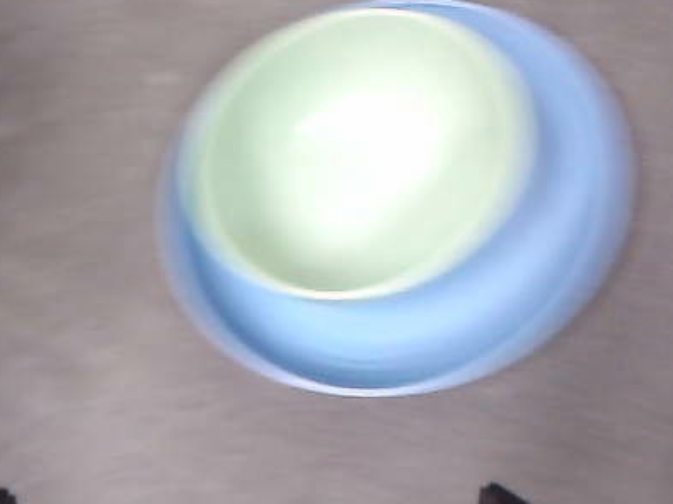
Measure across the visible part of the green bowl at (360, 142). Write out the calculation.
Actual size ≈ 13.1 cm
Edges: (361, 9), (361, 297)
Apparent size = 297 - 9 = 288 px
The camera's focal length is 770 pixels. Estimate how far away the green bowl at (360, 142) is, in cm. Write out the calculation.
Distance from the camera = focal length * actual size / apparent size = 770 * 13.1 / 288 = 35.0 cm
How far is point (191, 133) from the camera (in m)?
0.41
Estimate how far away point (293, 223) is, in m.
0.38
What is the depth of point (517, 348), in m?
0.32
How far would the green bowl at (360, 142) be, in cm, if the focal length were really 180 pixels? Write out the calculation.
Distance from the camera = focal length * actual size / apparent size = 180 * 13.1 / 288 = 8.2 cm
